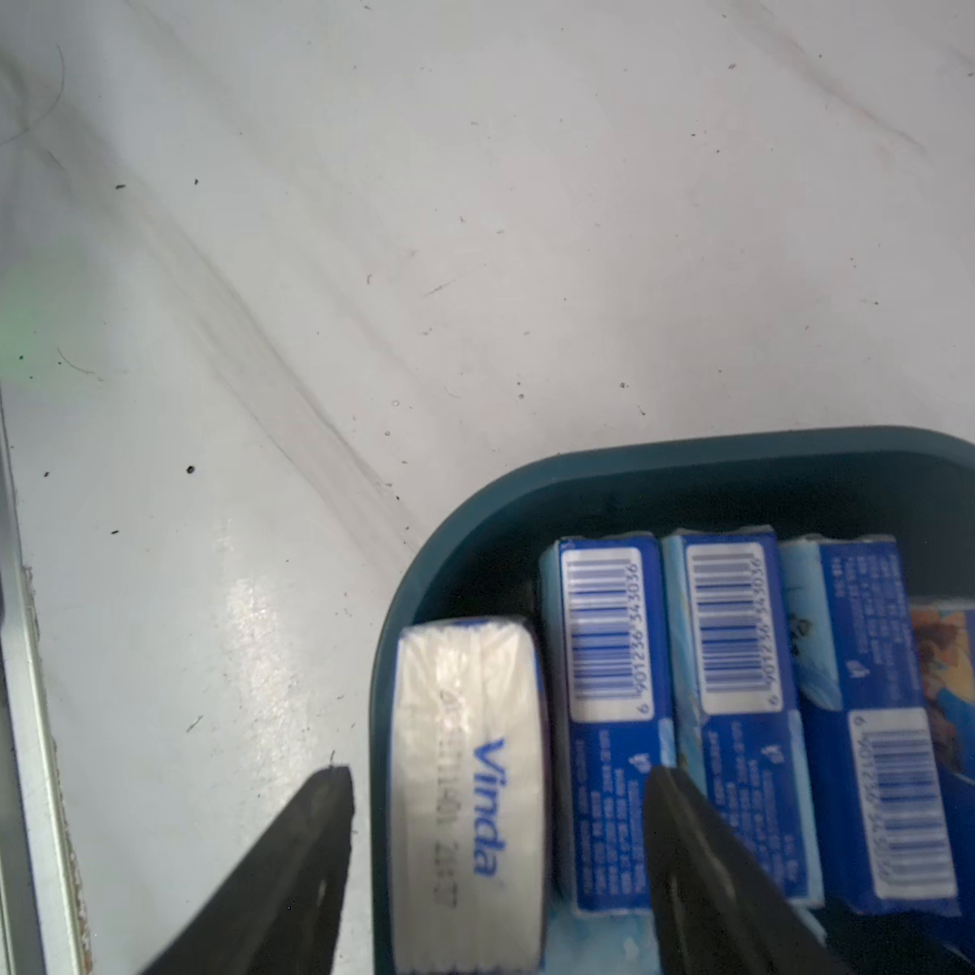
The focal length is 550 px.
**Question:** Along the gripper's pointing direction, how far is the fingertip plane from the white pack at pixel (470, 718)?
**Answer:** approx. 0.007 m

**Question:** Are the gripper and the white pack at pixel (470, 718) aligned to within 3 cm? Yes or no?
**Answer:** yes

